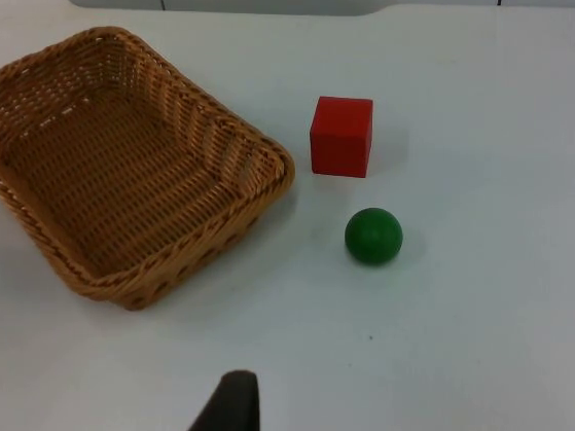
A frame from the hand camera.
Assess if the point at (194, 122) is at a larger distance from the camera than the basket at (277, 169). Yes
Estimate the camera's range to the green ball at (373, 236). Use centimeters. 45.5 cm
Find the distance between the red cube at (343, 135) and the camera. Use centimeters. 51.1 cm
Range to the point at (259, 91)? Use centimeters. 63.9 cm
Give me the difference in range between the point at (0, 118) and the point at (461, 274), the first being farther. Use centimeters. 11.4 cm
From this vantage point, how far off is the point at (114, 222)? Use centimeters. 51.2 cm
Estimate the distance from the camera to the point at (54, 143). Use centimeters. 58.7 cm
